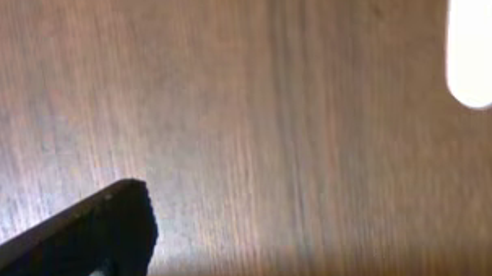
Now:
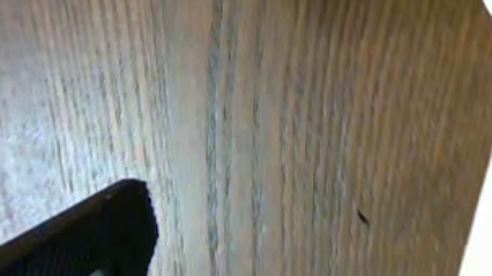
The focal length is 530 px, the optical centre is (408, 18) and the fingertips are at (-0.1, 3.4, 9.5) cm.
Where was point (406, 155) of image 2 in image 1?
out of view
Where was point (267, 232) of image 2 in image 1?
[312, 35]
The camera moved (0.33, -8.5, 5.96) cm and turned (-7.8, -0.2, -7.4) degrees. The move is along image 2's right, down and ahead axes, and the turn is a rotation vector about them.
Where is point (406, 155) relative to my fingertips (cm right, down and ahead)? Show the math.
In image 1: out of view, so can't triangulate
Depth ≈ 13.4 cm
Right of the camera = (x - centre x) * depth / focal length = (406 - 408) * 13.4 / 530 = -0.1 cm
Down from the camera = (y - centre y) * depth / focal length = (155 - 18) * 13.4 / 530 = 3.5 cm
Offset = (right, down, depth) - fingertips = (-0.1, 3.5, 13.4) - (-0.1, 3.4, 9.5) = (0.0, 0.1, 3.9) cm
Between the fingers? no
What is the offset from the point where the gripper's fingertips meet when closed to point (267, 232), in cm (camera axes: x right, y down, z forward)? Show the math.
In image 1: (312, 35)
Lens distortion: small
Without the rotation = (312, 35) rotated by (7.8, 0.2, 7.4) degrees = (317, -50)
Shift in y = -50 - 232 = -282 px
Pixels from centre = -50 - 18 = -68 px
Depth = (focal length * move down - pixels from centre * move ahead) / shift = (530 * (-8.5) - (-68) * 5.96) / (-282) = (-4505 - (-405.28)) / (-282) = -4099.72 / (-282) = 14.5 cm
Right of the camera = (x - centre x) * depth / focal length = (267 - 408) * 14.5 / 530 = -3.9 cm
Down from the camera = (y - centre y) * depth / focal length = (232 - 18) * 14.5 / 530 = 5.9 cm
Offset = (right, down, depth) - fingertips = (-3.9, 5.9, 14.5) - (-0.1, 3.4, 9.5) = (-3.8, 2.5, 5.0) cm
Between the fingers? no
